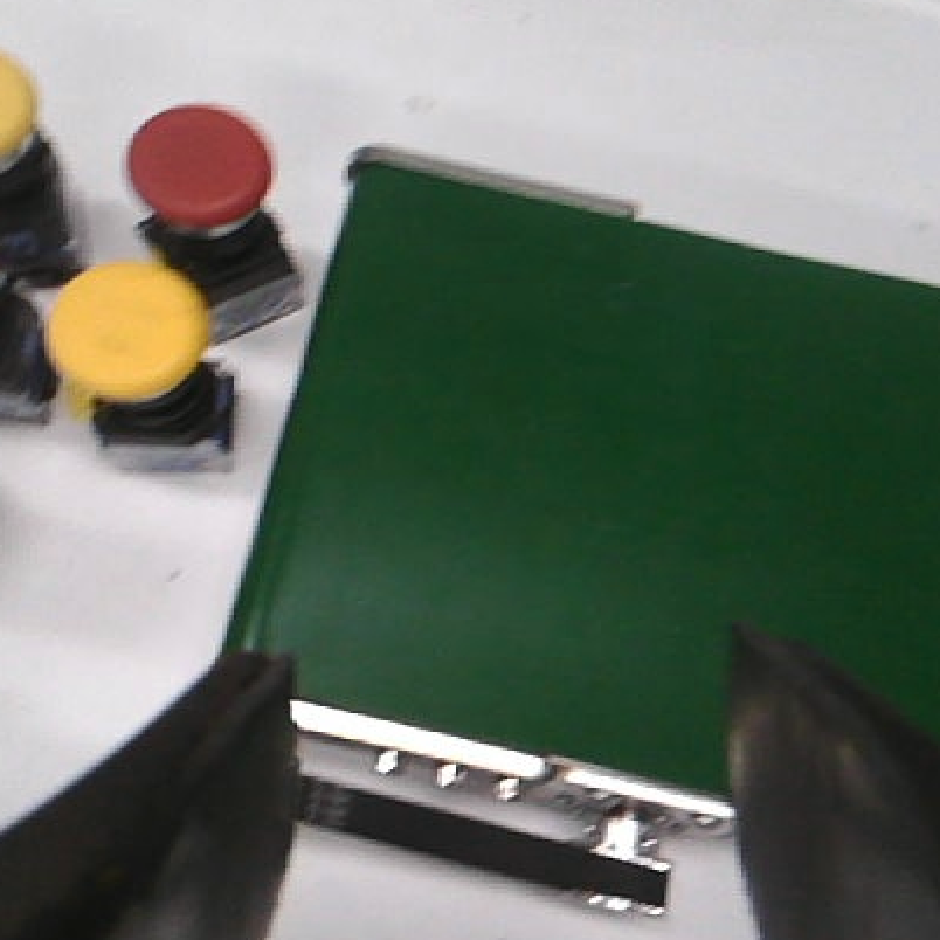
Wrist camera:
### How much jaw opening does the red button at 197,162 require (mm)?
37

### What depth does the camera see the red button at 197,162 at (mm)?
306

